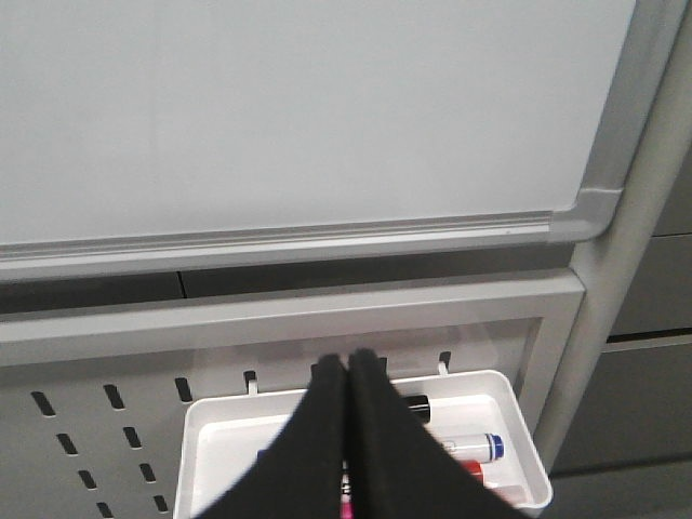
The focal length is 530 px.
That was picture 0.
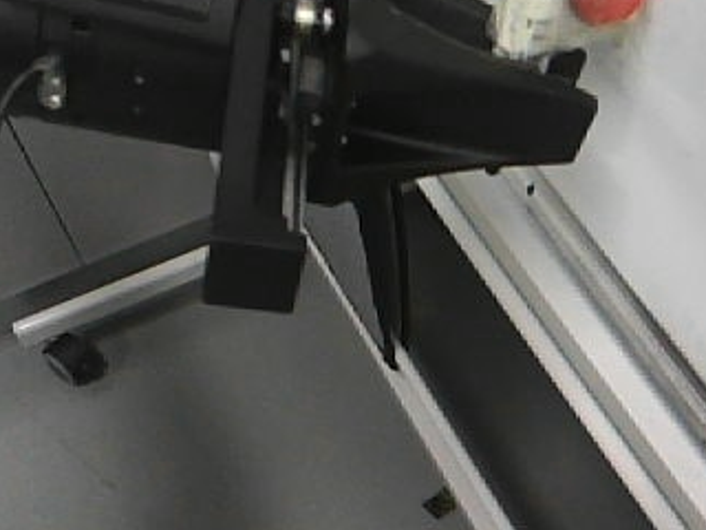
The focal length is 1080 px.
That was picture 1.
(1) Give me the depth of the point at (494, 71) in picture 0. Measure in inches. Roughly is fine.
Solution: That's 8 in.
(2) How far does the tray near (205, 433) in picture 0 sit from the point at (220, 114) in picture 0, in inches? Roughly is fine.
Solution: It's about 8 in.
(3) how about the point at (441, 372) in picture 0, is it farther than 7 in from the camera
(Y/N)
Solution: Y
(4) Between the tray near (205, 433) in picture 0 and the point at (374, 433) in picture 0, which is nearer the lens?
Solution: It's the point at (374, 433) in picture 0.
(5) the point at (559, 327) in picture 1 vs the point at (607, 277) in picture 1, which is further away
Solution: The point at (559, 327) in picture 1 is the more distant one.
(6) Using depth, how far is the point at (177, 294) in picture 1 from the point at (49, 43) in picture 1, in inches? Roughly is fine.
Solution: Around 45 in.
